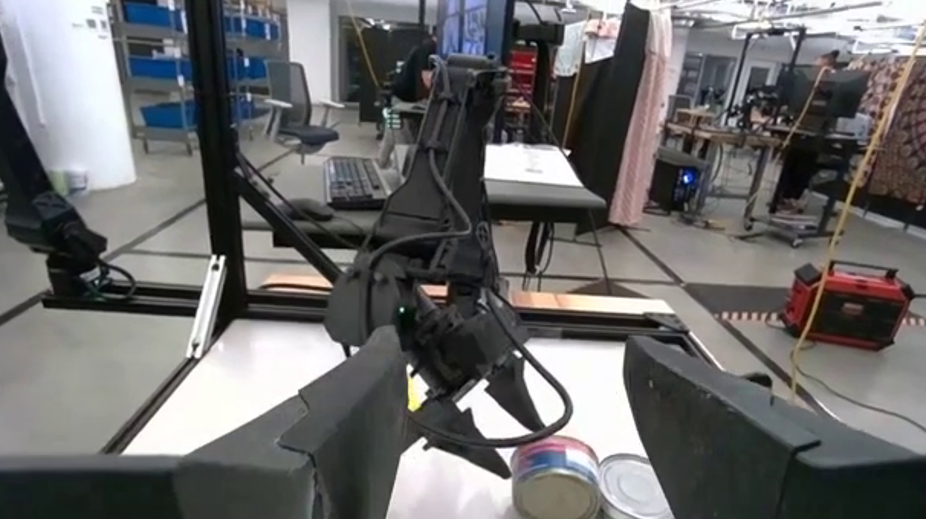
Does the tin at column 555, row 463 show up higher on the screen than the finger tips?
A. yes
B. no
B
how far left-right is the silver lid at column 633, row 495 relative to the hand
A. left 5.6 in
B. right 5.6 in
B
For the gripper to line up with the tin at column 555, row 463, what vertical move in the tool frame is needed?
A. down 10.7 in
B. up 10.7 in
A
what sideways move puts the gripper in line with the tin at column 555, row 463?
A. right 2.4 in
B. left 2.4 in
A
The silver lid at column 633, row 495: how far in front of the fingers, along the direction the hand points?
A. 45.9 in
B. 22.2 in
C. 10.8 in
C
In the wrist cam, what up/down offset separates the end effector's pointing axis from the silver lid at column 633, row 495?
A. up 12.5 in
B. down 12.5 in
B
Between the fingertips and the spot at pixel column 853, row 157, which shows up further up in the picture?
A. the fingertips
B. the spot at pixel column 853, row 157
B
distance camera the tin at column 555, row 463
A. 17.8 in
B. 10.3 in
A
